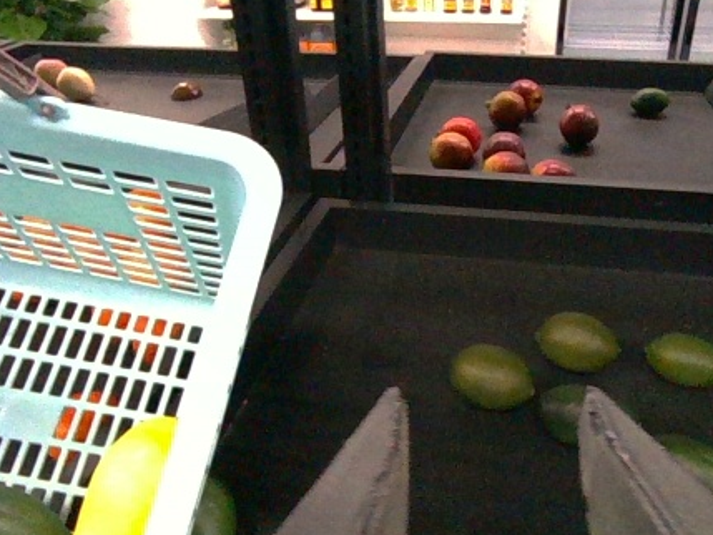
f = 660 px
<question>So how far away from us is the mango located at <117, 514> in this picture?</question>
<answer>It's roughly 15.6 inches from the lens.</answer>
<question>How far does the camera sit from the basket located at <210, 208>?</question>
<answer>I'd estimate 15.4 inches.</answer>
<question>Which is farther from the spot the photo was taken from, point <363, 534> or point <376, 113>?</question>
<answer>I'd go with point <376, 113>.</answer>
